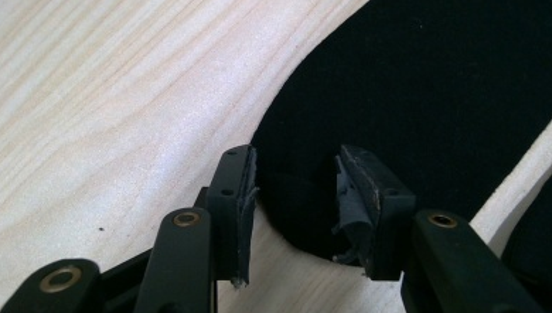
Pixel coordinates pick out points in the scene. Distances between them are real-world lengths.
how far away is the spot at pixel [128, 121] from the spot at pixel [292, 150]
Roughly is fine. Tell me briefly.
I'd say 7 cm.
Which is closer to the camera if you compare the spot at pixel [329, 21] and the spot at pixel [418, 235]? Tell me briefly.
That's the spot at pixel [418, 235].
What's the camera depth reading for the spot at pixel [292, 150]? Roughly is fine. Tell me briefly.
About 10 cm.
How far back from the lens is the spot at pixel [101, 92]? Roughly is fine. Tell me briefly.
Around 12 cm.
